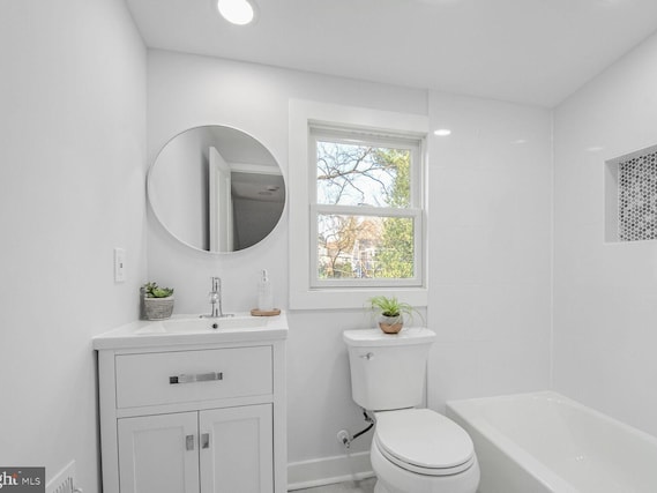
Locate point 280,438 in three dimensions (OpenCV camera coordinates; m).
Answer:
(-0.18, 0.74, 1.26)

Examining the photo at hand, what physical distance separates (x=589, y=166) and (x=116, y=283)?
95.7 inches

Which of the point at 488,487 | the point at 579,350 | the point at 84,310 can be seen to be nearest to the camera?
the point at 84,310

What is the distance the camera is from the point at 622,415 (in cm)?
164

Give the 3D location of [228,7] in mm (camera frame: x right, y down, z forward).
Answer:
(-414, -989, 1362)

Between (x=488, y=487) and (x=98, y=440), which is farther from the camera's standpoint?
(x=488, y=487)

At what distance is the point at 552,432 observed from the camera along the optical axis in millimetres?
1840

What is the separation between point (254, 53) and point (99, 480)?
1900 mm

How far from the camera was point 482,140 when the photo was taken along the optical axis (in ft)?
6.56

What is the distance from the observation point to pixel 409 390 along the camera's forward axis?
167cm

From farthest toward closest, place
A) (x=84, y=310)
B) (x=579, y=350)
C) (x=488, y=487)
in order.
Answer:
(x=579, y=350) > (x=488, y=487) > (x=84, y=310)

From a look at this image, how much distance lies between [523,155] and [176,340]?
7.17ft

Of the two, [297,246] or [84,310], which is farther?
[297,246]

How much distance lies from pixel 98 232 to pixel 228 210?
644mm

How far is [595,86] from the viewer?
5.90ft

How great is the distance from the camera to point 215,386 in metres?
1.21

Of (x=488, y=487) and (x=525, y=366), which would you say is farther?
(x=525, y=366)

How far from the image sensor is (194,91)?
1662 mm

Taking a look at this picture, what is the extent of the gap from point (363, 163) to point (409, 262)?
2.20 feet

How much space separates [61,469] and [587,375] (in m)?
2.39

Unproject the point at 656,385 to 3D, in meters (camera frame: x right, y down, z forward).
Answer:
(1.52, 0.64, 1.48)

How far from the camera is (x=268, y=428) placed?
1252 mm

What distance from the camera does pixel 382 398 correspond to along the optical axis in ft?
5.36
